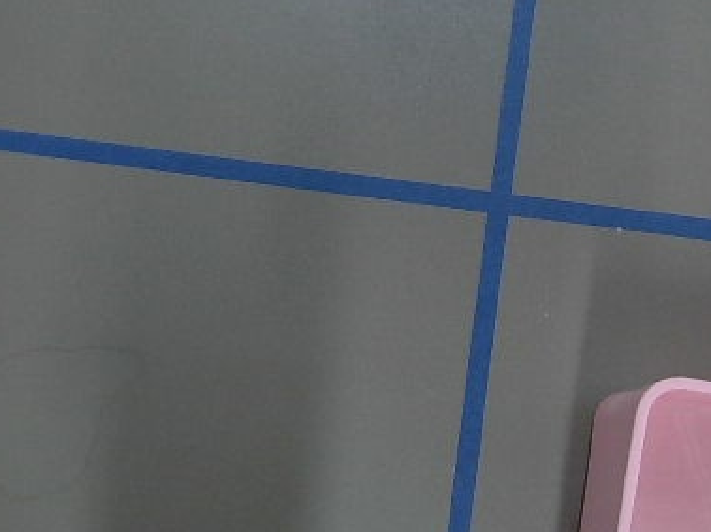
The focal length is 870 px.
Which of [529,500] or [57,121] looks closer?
[529,500]

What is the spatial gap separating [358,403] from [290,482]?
47mm

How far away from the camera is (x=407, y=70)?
41.3 cm

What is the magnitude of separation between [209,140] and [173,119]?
0.020 metres

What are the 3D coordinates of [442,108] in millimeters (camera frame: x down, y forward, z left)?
(-75, 410, -41)

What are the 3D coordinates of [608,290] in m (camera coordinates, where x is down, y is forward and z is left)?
(0.011, 0.398, -0.117)

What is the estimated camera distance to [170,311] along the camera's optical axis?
0.408 metres

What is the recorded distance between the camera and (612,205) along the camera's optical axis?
0.401 meters

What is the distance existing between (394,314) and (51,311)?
0.159 m

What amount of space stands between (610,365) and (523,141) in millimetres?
112

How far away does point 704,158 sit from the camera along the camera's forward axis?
0.401 meters

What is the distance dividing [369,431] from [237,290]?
0.293ft

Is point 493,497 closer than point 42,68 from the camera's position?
Yes

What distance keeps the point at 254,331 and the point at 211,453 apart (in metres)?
0.059

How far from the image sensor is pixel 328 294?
405 mm

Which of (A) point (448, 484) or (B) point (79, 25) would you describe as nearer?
(A) point (448, 484)

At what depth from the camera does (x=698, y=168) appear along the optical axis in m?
0.401

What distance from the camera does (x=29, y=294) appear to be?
1.354 feet

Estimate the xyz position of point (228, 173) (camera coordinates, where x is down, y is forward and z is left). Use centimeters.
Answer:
(-4.3, 41.3, 5.9)

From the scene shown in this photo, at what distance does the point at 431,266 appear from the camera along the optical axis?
40.3cm

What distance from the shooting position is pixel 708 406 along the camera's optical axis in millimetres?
384
